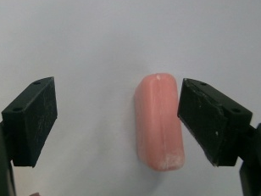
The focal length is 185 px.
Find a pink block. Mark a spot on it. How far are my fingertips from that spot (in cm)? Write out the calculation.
Where the fingertips would meet: at (114, 86), depth ≈ 10.8 cm
Pink block: at (158, 120), depth ≈ 14.4 cm
Ahead = object depth - fingertip depth = 14.4 - 10.8 = 3.6 cm
Right of the fingertips ≈ 3.7 cm
Down from the fingertips ≈ 2.5 cm
Total distance = sqrt(ahead^2 + right^2 + down^2) = sqrt(3.6^2 + 3.7^2 + 2.5^2) = 5.7 cm
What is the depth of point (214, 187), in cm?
18.2
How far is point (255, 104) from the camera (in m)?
0.20
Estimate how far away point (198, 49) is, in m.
0.22
